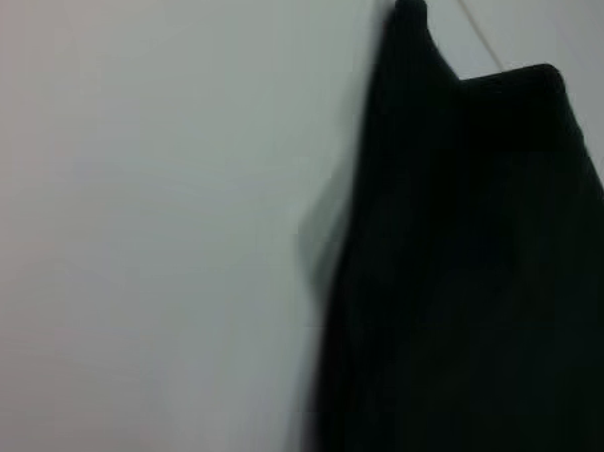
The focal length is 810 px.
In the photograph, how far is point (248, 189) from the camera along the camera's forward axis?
204mm

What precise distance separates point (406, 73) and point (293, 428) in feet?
0.430

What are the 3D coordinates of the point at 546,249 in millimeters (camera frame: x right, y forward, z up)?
(73, 243, -7)

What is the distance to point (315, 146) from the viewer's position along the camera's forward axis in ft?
0.762

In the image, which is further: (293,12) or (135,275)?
(293,12)

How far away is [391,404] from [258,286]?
0.044 meters

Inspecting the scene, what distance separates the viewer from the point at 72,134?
0.164 m

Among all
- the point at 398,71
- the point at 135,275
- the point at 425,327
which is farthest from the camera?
the point at 398,71

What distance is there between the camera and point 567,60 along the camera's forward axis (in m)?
0.448

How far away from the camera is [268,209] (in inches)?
8.20

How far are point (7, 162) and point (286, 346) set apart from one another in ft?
0.271

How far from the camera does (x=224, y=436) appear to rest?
0.177 metres

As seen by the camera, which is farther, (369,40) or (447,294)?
(369,40)

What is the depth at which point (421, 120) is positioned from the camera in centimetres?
26.2

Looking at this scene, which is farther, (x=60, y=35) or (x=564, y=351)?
(x=564, y=351)

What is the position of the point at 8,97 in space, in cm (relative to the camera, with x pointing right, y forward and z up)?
(-5.6, 15.5, 2.4)

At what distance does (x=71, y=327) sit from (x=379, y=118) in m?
0.134

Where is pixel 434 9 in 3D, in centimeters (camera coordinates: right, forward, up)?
(5.2, 32.2, 8.6)

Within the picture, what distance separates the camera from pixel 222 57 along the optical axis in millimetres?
209

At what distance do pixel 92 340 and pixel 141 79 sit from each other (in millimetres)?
62

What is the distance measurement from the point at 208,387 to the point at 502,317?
9.1 centimetres

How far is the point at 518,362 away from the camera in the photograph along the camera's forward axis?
0.824ft

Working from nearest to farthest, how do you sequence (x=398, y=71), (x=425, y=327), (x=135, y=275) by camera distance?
(x=135, y=275), (x=425, y=327), (x=398, y=71)
